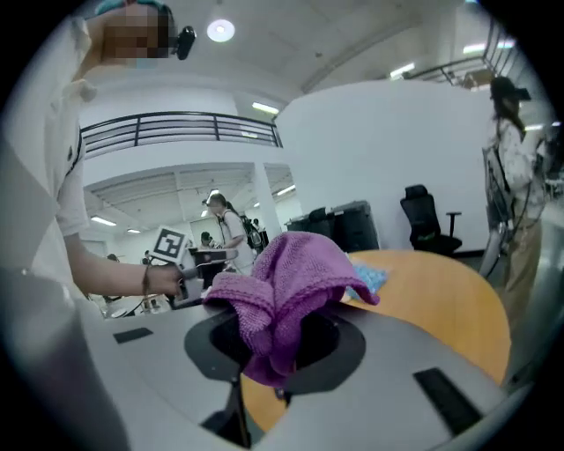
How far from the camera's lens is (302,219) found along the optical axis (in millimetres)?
2059

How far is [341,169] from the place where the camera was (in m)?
2.122

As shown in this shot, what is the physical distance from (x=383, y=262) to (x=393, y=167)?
176.2 centimetres

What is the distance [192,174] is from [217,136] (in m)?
0.993

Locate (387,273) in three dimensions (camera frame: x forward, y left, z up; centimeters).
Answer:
(49.5, -49.9, -21.1)

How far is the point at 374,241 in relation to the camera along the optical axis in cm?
150.4

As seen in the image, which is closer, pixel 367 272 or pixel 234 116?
pixel 367 272

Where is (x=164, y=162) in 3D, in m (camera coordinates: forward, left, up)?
(1.596, 1.831, 1.045)

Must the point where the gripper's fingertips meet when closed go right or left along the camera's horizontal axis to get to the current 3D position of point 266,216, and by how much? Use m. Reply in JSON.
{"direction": "left", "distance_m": 0.240}

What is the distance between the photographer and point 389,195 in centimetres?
165.0

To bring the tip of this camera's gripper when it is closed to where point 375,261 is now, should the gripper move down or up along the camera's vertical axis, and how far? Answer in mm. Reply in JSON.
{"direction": "down", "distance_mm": 138}

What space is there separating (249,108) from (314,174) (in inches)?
170.15

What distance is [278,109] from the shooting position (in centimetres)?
450.6

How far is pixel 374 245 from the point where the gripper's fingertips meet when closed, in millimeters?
1865

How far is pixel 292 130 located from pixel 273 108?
3.255 m

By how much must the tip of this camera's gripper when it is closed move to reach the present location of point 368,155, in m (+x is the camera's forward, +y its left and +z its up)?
(1.597, -1.419, 1.195)

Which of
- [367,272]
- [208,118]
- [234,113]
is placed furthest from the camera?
[234,113]

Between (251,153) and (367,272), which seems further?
(251,153)

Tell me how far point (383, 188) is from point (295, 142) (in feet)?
6.805

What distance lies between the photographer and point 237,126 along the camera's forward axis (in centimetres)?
258.7

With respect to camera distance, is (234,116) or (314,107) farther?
(234,116)

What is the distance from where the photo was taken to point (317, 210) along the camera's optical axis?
178.8cm

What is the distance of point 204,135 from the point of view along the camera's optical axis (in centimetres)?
211.3

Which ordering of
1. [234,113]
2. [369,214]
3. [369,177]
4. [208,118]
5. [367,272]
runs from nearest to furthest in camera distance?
[367,272] < [369,214] < [369,177] < [208,118] < [234,113]

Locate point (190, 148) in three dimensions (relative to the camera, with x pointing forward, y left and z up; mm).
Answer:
(1839, 1523, 1374)

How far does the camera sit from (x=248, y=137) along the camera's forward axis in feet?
8.775

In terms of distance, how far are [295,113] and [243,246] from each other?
3.040 metres
